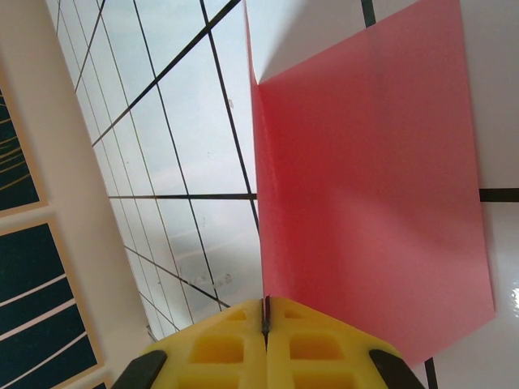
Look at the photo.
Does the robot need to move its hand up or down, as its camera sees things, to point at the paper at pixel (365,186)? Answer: up
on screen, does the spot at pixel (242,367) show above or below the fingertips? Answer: below
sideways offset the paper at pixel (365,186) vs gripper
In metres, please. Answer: right 0.039
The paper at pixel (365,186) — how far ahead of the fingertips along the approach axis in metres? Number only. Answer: 0.045
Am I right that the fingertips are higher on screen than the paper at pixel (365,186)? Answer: no
